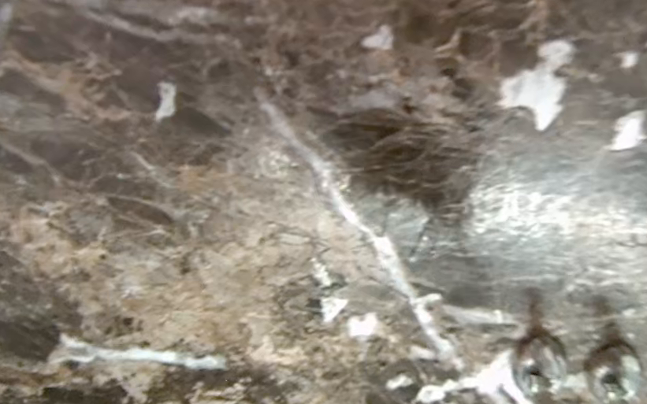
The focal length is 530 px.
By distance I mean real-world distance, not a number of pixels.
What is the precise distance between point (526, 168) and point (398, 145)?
3.0cm

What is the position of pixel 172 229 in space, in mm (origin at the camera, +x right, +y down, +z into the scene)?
(-34, 6, 143)

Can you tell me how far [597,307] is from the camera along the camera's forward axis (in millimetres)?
130

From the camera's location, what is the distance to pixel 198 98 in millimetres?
126

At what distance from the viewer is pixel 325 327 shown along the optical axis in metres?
0.15

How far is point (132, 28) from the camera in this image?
0.12 m

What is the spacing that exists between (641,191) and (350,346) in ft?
0.28

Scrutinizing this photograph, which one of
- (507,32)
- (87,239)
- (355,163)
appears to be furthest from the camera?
(87,239)

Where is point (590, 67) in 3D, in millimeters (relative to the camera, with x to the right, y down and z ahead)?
(57, -28, 104)

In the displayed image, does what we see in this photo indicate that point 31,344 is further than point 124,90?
Yes

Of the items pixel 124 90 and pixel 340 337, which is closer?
pixel 124 90

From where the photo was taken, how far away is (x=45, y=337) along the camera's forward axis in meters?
0.17

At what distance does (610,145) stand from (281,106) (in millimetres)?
75

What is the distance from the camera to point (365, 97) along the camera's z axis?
0.388 ft

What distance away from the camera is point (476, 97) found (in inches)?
4.44

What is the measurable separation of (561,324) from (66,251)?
0.414 ft

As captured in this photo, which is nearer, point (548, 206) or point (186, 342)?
point (548, 206)

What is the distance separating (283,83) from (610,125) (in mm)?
74

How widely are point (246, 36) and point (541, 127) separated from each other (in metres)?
0.07

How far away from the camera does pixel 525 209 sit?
122 mm

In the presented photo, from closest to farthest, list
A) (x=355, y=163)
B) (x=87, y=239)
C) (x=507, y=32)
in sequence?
(x=507, y=32)
(x=355, y=163)
(x=87, y=239)

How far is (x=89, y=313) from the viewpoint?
159mm

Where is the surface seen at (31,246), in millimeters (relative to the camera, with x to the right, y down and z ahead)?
(-66, 10, 151)
